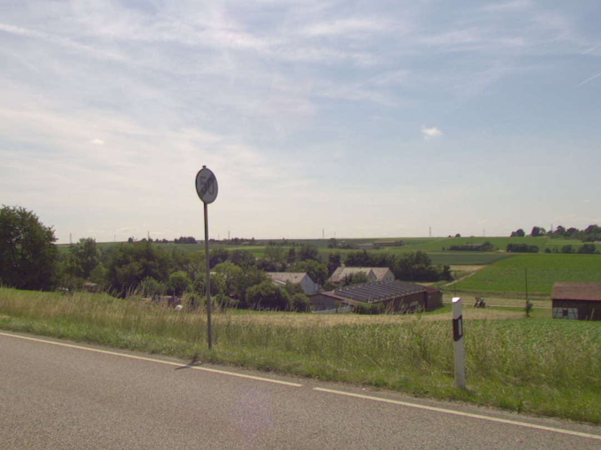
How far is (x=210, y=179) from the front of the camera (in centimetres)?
943

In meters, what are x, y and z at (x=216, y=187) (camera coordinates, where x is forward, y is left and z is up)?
(9.55, 1.47, 0.65)

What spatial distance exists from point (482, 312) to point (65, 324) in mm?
9399

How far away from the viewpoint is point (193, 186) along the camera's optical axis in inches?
347

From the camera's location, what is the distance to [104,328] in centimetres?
1242

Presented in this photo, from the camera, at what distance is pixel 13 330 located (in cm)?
1079

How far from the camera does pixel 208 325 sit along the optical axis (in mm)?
11576

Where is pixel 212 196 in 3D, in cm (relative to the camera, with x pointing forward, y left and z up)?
(942, 152, 48)

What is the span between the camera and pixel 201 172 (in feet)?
30.3

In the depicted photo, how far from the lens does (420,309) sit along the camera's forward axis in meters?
9.77

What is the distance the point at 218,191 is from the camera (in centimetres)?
940

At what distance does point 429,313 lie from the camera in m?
9.90

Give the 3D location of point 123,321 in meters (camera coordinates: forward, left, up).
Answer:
(12.56, 4.18, -2.21)
